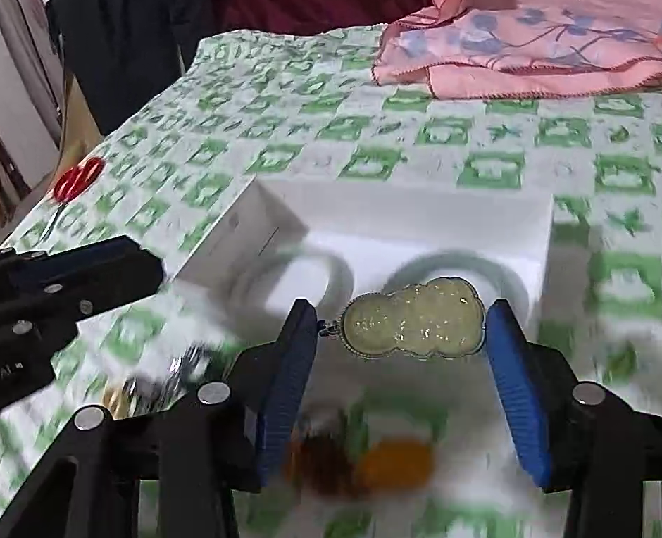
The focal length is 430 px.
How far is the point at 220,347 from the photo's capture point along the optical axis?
0.245 meters

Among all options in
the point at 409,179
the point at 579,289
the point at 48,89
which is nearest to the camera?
the point at 579,289

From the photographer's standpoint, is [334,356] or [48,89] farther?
[48,89]

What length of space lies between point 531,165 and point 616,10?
1.234 ft

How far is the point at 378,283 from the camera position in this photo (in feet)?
0.789

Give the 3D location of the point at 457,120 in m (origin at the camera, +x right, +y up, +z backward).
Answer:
(0.101, 0.120, -0.326)

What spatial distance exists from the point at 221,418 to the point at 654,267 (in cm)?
21.8

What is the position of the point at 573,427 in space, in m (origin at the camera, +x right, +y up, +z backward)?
(0.043, -0.031, -0.067)

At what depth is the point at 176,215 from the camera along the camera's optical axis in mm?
355

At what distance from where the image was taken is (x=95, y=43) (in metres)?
0.839

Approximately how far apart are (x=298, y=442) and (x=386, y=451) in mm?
40

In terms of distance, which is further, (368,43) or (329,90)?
(368,43)

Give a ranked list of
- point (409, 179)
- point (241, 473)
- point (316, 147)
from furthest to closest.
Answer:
point (316, 147) → point (409, 179) → point (241, 473)

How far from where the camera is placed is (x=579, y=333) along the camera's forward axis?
18.0 centimetres

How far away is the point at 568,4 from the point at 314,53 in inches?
14.17

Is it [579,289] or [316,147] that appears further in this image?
[316,147]

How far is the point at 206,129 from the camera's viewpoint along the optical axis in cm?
46.1

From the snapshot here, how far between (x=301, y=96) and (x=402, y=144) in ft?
0.579

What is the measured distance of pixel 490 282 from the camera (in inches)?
8.32

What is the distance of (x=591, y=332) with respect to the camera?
0.176 meters

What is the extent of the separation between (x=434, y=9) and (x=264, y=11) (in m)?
0.305

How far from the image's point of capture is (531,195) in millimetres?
188

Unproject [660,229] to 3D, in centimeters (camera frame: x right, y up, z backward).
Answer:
(18.7, 1.7, -19.5)
